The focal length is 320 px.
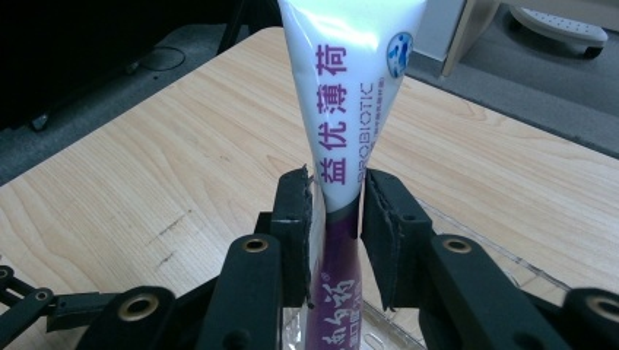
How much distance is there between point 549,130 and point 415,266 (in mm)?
1343

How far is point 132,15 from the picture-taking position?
47.31 inches

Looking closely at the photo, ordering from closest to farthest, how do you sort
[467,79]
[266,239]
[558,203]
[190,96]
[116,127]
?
[266,239]
[558,203]
[116,127]
[190,96]
[467,79]

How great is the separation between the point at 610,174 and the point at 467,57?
4.308 feet

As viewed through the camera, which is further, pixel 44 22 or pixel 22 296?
pixel 44 22

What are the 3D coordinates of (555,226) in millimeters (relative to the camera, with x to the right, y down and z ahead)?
(187, 40, 238)

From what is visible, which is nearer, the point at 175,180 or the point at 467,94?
the point at 175,180

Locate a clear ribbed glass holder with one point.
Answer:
[478, 236]

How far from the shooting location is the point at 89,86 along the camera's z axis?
48.65 inches

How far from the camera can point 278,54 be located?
15.19 inches

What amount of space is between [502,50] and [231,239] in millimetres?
1623

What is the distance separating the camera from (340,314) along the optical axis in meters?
0.096

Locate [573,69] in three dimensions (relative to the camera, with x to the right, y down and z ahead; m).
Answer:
(1.105, -0.442, 1.318)

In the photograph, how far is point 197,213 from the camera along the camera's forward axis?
249 millimetres

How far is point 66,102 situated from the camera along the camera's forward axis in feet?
3.964

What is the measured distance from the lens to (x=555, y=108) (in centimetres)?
118.1

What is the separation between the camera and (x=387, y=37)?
0.230ft
